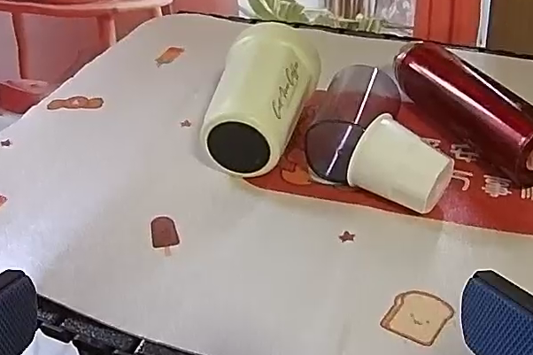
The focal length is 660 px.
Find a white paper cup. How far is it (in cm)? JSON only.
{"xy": [391, 165], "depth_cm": 48.5}
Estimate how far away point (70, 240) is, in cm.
48.5
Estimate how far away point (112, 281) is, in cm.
44.5
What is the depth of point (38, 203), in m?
0.524
